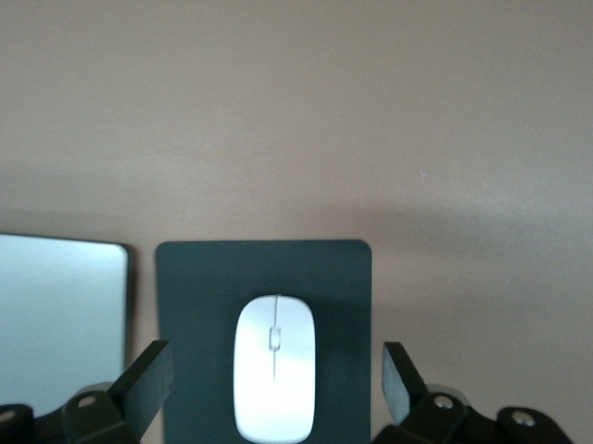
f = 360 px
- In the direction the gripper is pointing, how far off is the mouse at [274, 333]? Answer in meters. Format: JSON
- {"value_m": 0.094}
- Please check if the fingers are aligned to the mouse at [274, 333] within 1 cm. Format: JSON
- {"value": false}
